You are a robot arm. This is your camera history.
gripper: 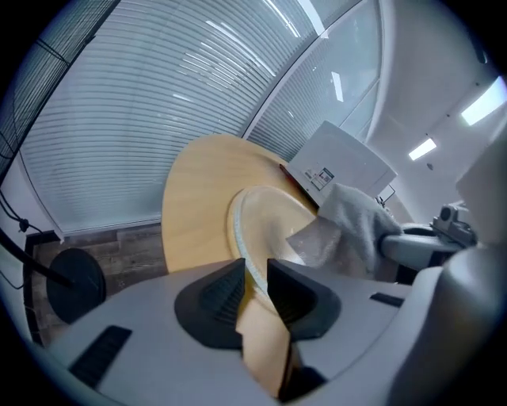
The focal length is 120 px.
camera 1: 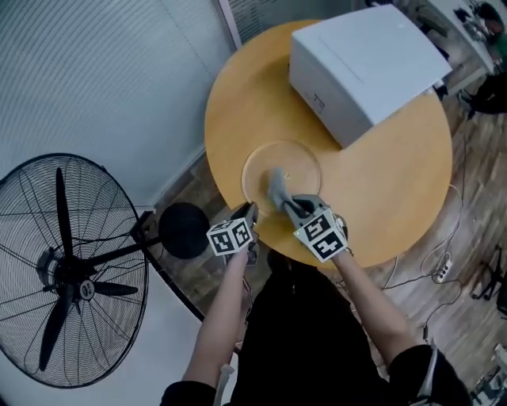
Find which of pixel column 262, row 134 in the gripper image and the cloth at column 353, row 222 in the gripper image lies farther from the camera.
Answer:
Pixel column 262, row 134 in the gripper image
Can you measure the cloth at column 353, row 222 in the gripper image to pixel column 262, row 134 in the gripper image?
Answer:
28.7 inches
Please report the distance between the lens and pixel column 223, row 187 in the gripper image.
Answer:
7.3 inches
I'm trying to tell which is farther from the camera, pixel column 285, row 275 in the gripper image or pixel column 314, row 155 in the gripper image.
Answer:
Pixel column 314, row 155 in the gripper image
